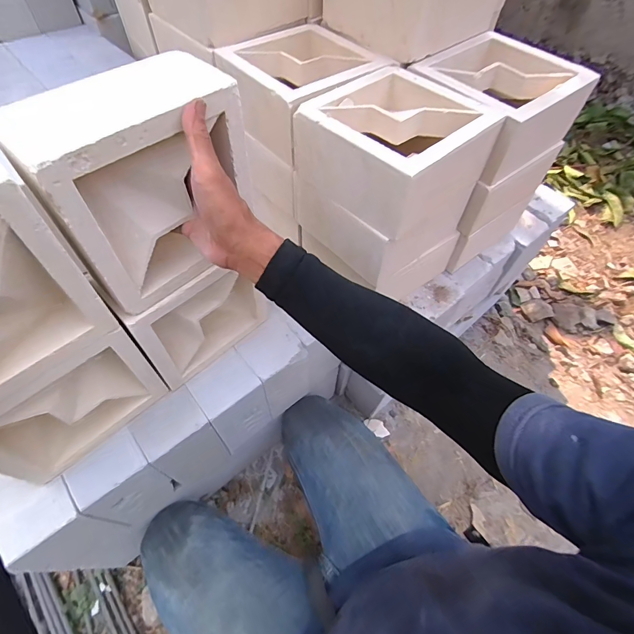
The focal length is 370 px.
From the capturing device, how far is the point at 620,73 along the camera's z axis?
1.267 meters

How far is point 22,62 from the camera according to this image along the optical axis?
2.396 ft

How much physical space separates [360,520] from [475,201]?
51.8cm

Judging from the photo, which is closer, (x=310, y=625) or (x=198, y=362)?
(x=310, y=625)

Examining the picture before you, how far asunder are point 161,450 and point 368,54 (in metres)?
0.655

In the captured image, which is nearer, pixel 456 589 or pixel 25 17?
pixel 456 589

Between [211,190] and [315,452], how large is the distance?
1.675ft

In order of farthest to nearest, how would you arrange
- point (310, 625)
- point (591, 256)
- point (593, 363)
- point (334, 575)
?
1. point (591, 256)
2. point (593, 363)
3. point (334, 575)
4. point (310, 625)

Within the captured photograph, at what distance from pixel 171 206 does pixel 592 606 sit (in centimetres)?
42.3

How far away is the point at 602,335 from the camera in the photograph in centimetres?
103.4

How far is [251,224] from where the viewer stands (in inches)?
13.73

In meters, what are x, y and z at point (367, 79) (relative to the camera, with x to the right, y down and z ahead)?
(0.071, -0.333, 0.509)

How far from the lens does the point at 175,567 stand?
0.574 metres

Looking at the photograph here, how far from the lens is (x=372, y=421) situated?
91.8 centimetres

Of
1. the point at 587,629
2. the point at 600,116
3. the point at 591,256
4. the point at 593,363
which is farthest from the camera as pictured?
the point at 600,116

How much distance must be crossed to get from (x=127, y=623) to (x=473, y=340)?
1.013 metres

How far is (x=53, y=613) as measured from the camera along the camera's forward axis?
690 millimetres

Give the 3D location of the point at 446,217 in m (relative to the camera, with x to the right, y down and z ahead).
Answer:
(0.208, -0.160, 0.590)

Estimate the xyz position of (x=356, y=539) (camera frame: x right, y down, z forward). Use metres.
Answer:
(0.058, 0.332, 0.558)

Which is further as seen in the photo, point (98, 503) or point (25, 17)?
point (25, 17)

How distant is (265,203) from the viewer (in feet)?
2.162

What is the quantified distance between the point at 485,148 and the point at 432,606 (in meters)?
0.519

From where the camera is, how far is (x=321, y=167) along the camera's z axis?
48.4cm
